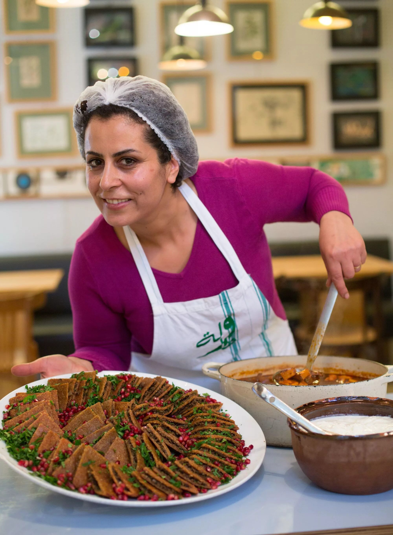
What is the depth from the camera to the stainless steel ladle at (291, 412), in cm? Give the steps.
Edges: (252, 386), (323, 434)
True size across the line of sight ~ 15.9 cm
Size in the image = sqrt((323 - 252)**2 + (434 - 386)**2) = 86 px
Focal length ~ 580 px
Distance = focal length * true size / size in the image = 580 * 15.9 / 86 = 107.2 cm
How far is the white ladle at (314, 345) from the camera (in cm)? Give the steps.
Edges: (335, 287), (275, 383)
True size across the line of sight ~ 28.7 cm
Size in the image = sqrt((335 - 275)**2 + (383 - 287)**2) = 113 px
Distance = focal length * true size / size in the image = 580 * 28.7 / 113 = 147.3 cm
